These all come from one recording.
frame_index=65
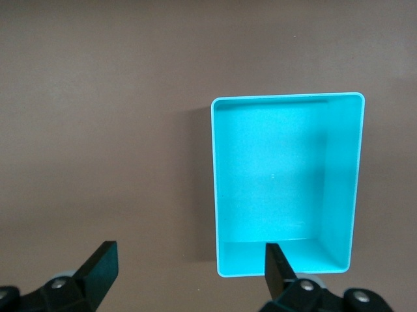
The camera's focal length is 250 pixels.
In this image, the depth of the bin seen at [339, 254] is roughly 17.9 in.
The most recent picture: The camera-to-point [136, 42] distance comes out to 18.5 in.
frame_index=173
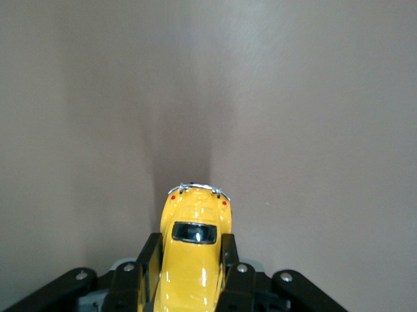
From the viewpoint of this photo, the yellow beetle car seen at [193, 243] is 5.8 in away.
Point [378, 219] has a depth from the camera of 9.3 in.
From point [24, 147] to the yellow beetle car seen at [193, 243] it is 7.1 in.
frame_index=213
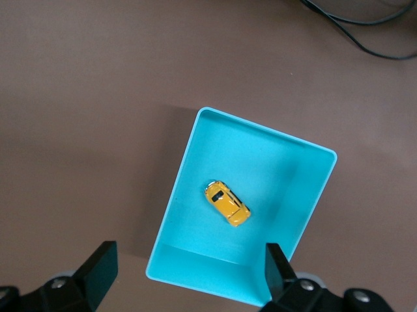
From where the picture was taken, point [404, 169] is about 20.9 in away.
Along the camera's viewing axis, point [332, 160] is 15.3 in out.
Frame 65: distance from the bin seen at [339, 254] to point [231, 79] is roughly 15.0 in
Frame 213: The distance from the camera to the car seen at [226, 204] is 19.5 in.
